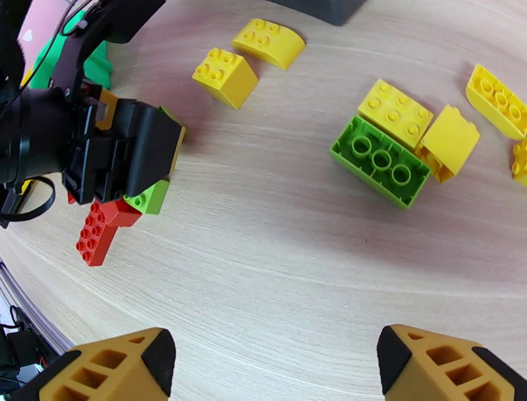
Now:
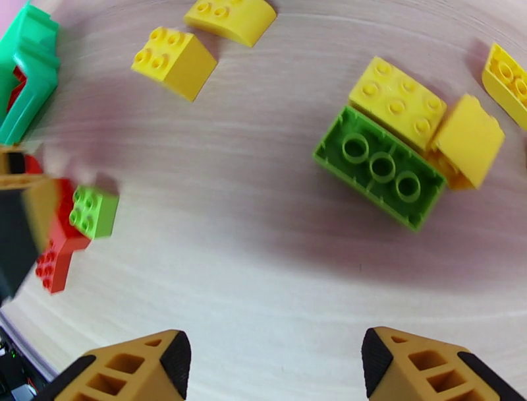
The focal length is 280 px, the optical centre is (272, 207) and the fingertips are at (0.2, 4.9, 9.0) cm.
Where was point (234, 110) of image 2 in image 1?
[271, 118]
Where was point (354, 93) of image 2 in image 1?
[362, 106]
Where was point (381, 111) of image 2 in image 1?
[381, 119]
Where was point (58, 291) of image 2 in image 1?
[97, 264]
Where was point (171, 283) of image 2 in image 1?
[208, 254]
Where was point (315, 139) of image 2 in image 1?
[333, 141]
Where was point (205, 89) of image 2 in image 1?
[249, 100]
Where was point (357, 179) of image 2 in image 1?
[362, 168]
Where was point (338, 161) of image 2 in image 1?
[349, 155]
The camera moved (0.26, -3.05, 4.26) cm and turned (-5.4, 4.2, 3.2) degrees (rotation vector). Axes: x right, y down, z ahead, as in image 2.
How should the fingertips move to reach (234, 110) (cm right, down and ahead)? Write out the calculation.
Same point in image 1: (271, 118)
Lens distortion: small
Without the rotation = (271, 118) rotated by (5.4, -4.2, -3.2) degrees = (244, 88)
Disparity in y = 88 - 110 = -22 px
Pixels from centre = 88 - 207 = -119 px
Depth = (focal length * move down - pixels from centre * move ahead) / disparity = (280 * (-3.05) - (-119) * 4.26) / (-22) = (-854 - (-506.94)) / (-22) = -347.06 / (-22) = 15.8 cm
Right of the camera ≈ -2.2 cm
Down from the camera ≈ -5.8 cm
Offset = (right, down, depth) - fingertips = (-2.2, -5.8, 15.8) - (0.2, 4.9, 9.0) = (-2.4, -10.7, 6.8) cm
Would the fingertips close on that exact spot? no
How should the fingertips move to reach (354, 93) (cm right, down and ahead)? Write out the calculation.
Same point in image 1: (362, 106)
Lens distortion: too large to triangulate
Depth ≈ 12.8 cm
Right of the camera ≈ 4.2 cm
Down from the camera ≈ -5.8 cm
Offset = (right, down, depth) - fingertips = (4.2, -5.8, 12.8) - (0.2, 4.9, 9.0) = (4.0, -10.7, 3.8) cm
Would the fingertips close on that exact spot? no
